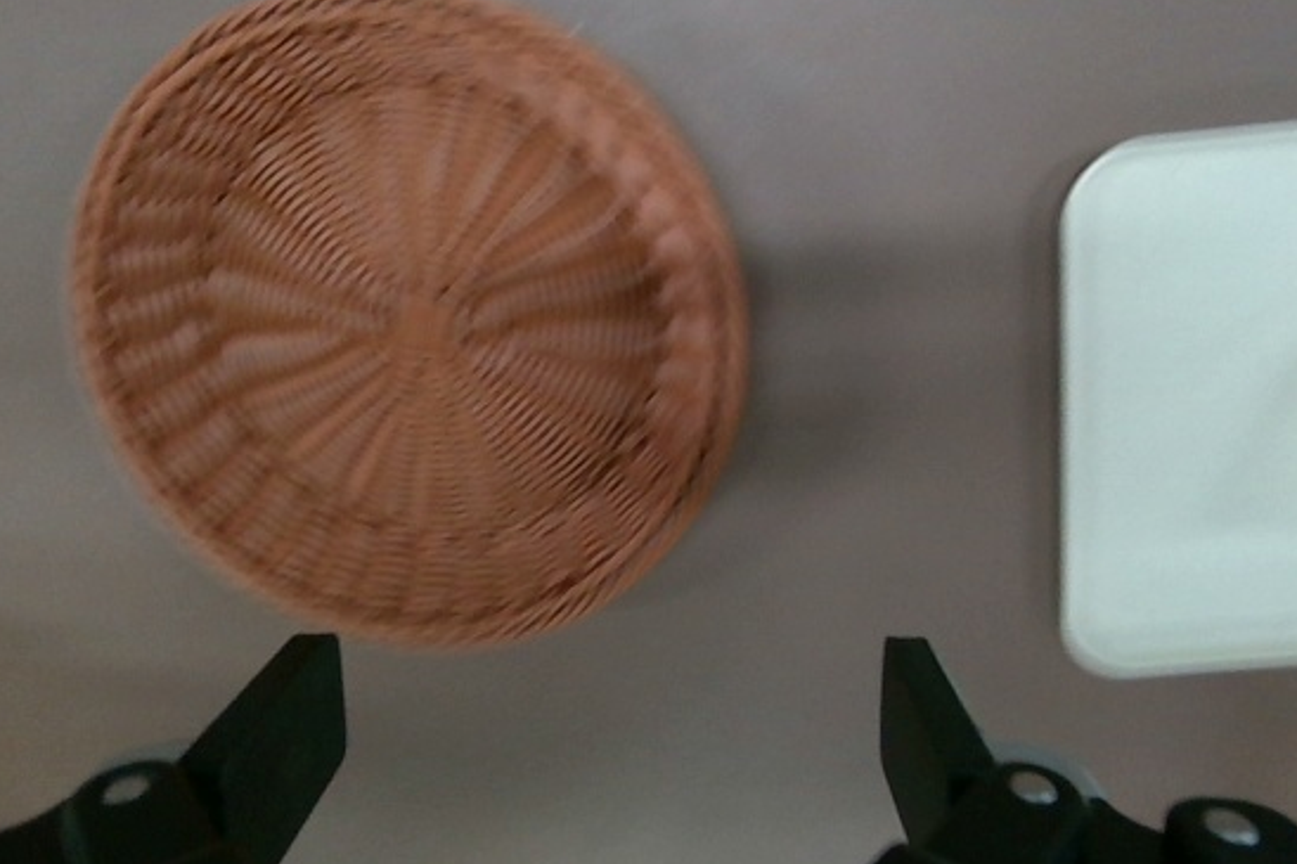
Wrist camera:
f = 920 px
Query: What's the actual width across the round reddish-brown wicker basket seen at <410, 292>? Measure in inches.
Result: Roughly 11.3 inches.
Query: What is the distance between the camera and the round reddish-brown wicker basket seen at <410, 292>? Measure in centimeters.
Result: Somewhere near 42.7 centimeters.
